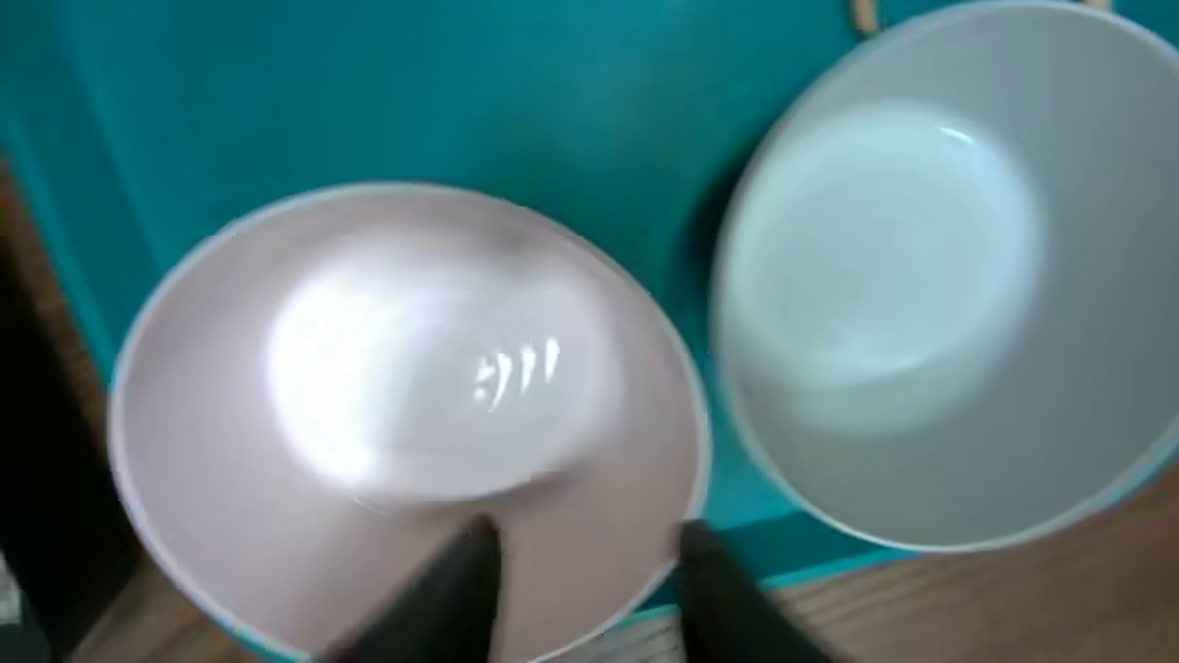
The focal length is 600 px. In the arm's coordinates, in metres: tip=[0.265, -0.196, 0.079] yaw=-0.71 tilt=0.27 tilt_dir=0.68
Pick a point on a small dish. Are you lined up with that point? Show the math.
Small dish: at (408, 424)
Spot straight below the gripper: (574, 414)
Error right in the image ≈ -0.044 m
Error up in the image ≈ -0.002 m
Image right, in the arm's axes = (cos(yaw), sin(yaw)) = (cos(-0.71), sin(-0.71)) = (0.758, -0.652)
Image up, in the arm's axes = (-sin(yaw), cos(yaw)) = (0.652, 0.758)
Move = error right * image right + error up * image up = -0.044 * (0.758, -0.652) + (-0.002) * (0.652, 0.758) = (-0.035, 0.027) m
Goal = tip + move = (0.265, -0.196) + (-0.035, 0.027) = (0.230, -0.169) m
Length of the move = sqrt((-0.035)^2 + 0.027^2) = 0.044 m
Lined up (within 0.02 m)? 0.044 >= 0.02, so no
